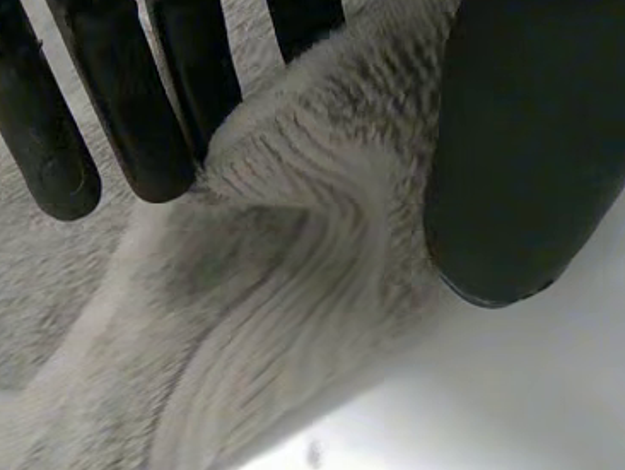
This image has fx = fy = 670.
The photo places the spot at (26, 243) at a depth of 10.1 inches.
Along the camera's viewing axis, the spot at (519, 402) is 5.3 inches out.
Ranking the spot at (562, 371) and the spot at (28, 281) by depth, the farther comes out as the spot at (28, 281).
